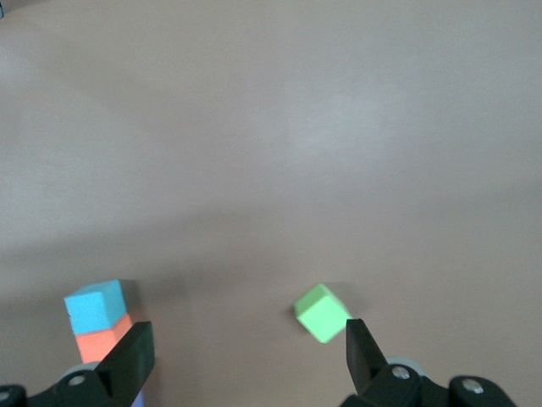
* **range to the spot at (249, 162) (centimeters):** 53.7
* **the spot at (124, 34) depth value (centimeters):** 51.5
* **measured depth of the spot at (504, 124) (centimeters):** 53.6
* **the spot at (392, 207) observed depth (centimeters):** 54.9
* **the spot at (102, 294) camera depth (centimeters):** 50.0
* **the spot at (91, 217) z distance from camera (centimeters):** 54.3
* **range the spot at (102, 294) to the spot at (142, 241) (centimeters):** 10.0
